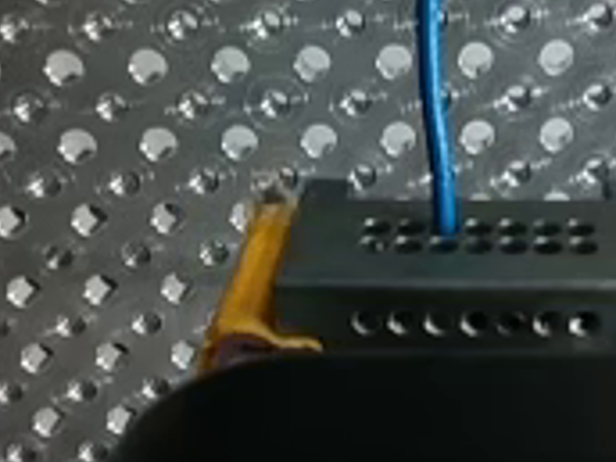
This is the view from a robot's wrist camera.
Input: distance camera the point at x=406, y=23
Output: approximately 0.266 m
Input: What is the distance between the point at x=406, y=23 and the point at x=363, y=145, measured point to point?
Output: approximately 0.034 m
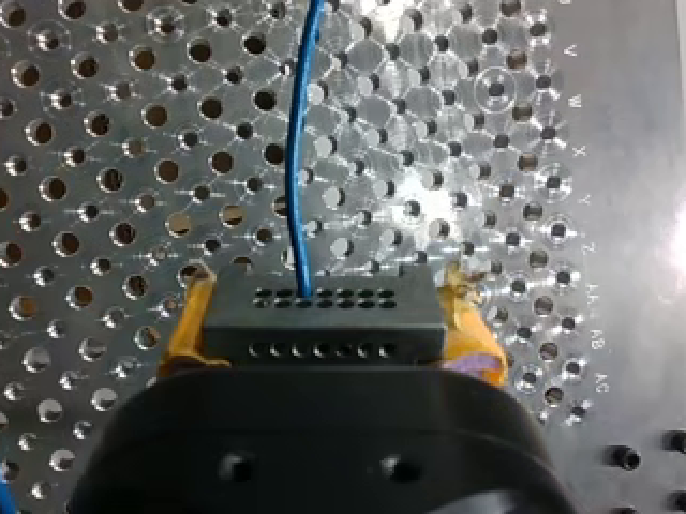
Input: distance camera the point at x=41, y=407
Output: approximately 0.250 m
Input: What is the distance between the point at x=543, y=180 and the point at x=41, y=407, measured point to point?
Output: approximately 0.225 m
